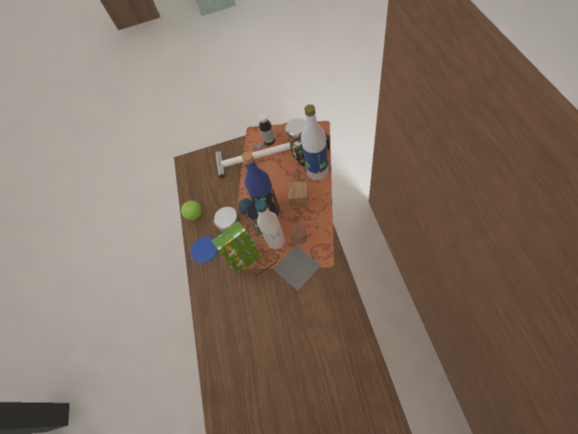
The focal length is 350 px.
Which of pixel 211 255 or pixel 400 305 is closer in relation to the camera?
pixel 211 255

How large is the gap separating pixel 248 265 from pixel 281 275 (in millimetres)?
110

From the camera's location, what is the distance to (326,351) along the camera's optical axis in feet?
3.117

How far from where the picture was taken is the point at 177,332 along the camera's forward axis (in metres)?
1.910

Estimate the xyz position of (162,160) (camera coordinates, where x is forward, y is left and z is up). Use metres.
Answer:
(2.533, 0.925, 0.412)

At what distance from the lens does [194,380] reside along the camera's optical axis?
1.778 m

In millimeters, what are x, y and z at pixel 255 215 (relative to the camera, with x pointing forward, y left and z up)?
(1032, 101, 4)

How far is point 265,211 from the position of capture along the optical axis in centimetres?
94.4

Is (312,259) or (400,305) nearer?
(312,259)

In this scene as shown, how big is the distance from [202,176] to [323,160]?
47.0 cm

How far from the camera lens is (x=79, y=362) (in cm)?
191.2

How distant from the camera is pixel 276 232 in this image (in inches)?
40.70

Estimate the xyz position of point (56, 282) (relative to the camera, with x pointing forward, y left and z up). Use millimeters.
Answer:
(2175, 1456, -410)

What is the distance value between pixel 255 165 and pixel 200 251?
38.1cm

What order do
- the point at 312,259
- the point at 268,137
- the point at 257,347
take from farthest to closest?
the point at 268,137 > the point at 312,259 > the point at 257,347

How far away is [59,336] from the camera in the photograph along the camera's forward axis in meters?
2.000

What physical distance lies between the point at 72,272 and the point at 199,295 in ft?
5.103

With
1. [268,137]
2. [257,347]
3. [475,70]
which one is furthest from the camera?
[268,137]

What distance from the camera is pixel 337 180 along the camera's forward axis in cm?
222.6

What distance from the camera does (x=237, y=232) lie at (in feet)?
3.100

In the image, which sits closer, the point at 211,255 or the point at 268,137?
the point at 211,255

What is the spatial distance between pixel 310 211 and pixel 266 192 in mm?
198

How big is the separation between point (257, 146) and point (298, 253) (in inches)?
18.80
